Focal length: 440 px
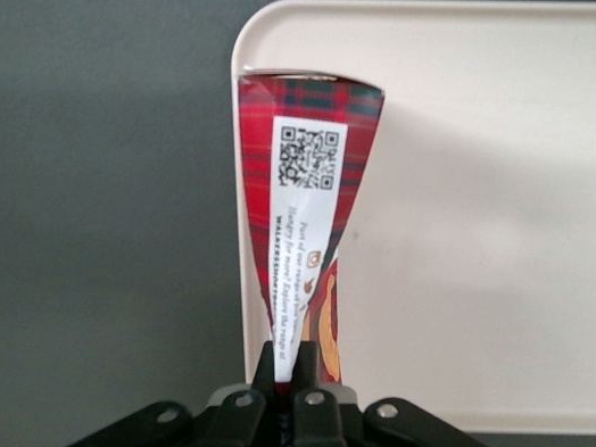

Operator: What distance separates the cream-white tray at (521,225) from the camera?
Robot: About 0.258 m
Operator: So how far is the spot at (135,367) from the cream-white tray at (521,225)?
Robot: About 0.269 m
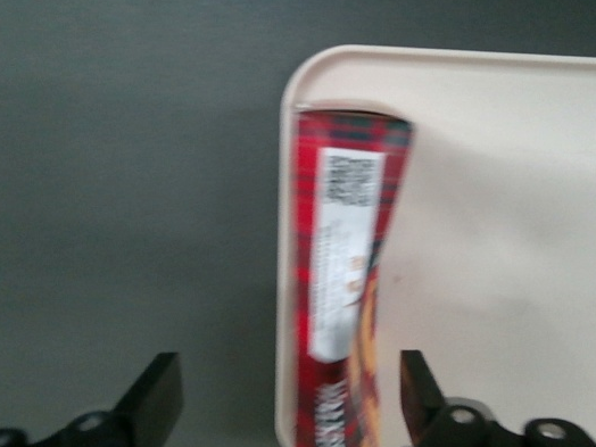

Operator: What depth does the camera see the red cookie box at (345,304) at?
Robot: About 0.149 m
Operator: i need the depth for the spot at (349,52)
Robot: About 0.228 m
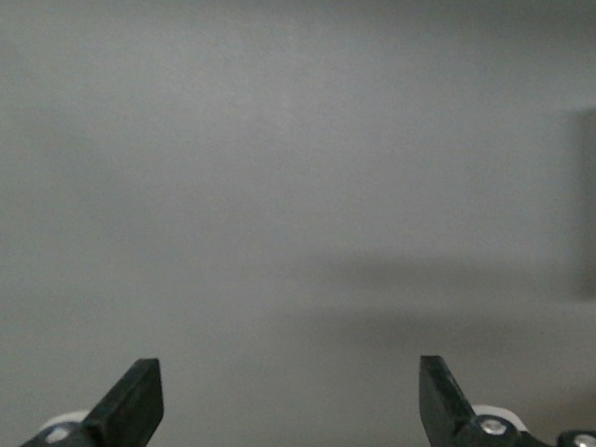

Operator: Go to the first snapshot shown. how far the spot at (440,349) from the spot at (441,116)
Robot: About 0.151 m
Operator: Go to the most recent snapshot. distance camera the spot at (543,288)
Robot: About 0.508 m
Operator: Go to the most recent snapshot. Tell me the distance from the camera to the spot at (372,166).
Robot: About 0.505 m
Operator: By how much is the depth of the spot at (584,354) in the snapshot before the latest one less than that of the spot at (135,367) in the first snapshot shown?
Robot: 0.044 m
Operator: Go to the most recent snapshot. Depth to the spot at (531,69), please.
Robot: About 0.473 m
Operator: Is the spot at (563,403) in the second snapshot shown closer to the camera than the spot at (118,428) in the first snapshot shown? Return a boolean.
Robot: False
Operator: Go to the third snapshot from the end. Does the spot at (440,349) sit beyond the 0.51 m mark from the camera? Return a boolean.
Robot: False
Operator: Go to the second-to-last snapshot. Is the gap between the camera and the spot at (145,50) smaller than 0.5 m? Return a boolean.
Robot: True
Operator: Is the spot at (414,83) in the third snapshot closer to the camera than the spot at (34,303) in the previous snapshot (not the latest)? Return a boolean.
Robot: False
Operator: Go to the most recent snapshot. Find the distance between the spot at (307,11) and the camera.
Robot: About 0.487 m
